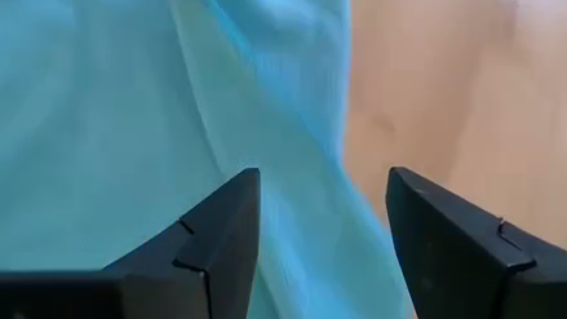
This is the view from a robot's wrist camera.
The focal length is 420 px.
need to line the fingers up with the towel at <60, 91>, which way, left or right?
left
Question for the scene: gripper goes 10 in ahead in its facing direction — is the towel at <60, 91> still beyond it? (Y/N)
N
